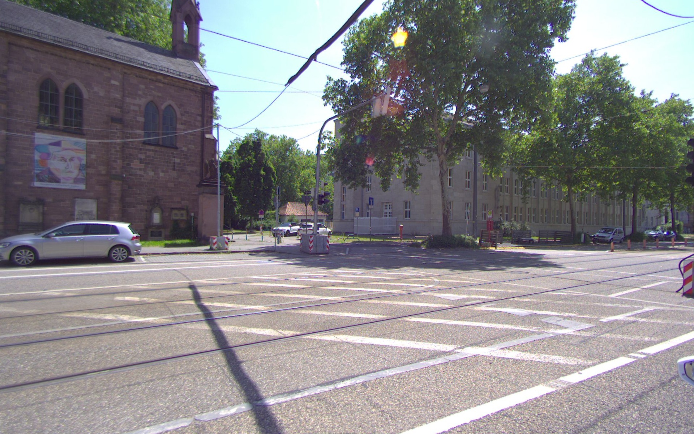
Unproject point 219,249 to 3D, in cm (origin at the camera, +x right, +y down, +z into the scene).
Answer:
(-635, 138, 1739)

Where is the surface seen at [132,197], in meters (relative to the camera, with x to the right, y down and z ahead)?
(-12.25, -1.22, 20.06)

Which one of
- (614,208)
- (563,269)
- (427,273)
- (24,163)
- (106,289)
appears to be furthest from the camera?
(614,208)

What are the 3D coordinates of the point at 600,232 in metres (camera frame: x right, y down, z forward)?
(27.76, 1.36, 39.39)

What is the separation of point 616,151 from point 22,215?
41797 mm

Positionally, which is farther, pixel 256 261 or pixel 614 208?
pixel 614 208

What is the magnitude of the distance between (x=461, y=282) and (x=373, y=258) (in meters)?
6.48

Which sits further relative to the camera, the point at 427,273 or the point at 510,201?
the point at 510,201

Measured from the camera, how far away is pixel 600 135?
105 ft

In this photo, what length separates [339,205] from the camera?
49.4 metres

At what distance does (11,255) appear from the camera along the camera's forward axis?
11.6m

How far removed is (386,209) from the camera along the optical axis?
43.7 metres

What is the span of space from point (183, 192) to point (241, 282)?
51.7 feet

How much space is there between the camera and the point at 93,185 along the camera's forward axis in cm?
1886

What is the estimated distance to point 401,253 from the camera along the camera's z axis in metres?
18.0

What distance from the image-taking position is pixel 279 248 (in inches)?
733

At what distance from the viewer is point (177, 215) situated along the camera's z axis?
2161 cm

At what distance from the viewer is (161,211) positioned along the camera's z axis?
69.1 ft

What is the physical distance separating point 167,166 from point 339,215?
97.9 feet

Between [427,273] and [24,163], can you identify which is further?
[24,163]

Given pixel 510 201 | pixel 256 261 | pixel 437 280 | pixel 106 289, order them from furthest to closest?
pixel 510 201, pixel 256 261, pixel 437 280, pixel 106 289

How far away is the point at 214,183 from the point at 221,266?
31.7 feet

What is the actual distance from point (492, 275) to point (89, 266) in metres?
13.0
